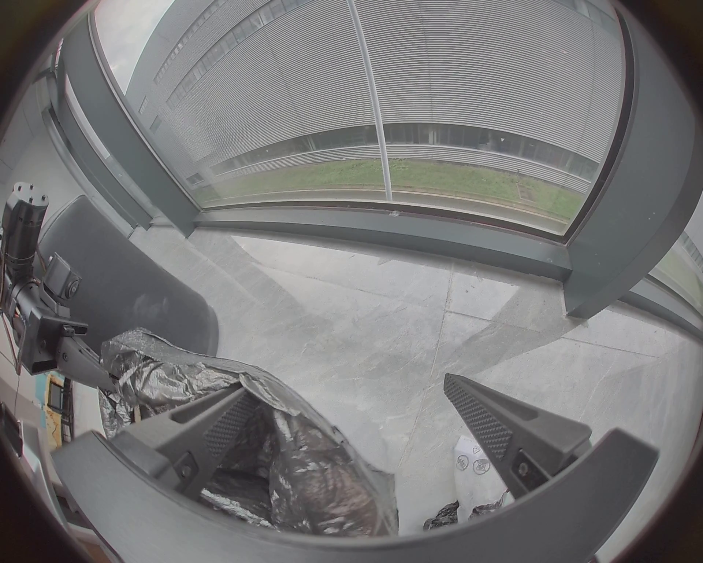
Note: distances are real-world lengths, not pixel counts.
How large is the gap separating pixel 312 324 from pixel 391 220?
0.936 feet

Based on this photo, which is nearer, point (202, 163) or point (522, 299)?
point (522, 299)

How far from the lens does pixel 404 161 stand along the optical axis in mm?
336

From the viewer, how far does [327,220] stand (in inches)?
18.62

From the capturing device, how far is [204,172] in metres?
0.57

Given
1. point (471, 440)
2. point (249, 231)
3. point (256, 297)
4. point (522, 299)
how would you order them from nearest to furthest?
point (471, 440) → point (522, 299) → point (256, 297) → point (249, 231)

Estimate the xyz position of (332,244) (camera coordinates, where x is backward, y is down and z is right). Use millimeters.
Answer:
(-487, -98, -48)

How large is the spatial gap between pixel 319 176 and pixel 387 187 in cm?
17.5

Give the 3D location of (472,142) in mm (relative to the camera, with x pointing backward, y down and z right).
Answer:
(-249, -243, 211)

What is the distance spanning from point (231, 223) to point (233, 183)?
152mm

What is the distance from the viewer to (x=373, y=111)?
0.27 m

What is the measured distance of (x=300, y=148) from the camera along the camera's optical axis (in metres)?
0.39

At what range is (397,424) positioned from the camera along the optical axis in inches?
9.98

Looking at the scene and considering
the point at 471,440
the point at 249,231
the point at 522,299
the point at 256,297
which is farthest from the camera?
the point at 249,231

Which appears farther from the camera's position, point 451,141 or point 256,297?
point 256,297

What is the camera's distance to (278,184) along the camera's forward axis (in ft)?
1.70

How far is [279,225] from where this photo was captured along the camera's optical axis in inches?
21.42

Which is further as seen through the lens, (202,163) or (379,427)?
(202,163)

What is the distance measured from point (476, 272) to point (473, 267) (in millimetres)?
14

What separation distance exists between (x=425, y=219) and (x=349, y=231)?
7.11 inches

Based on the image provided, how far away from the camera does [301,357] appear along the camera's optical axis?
1.146 feet

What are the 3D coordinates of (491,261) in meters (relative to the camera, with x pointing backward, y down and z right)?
(-0.341, -0.043, 0.292)

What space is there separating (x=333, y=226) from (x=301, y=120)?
255mm
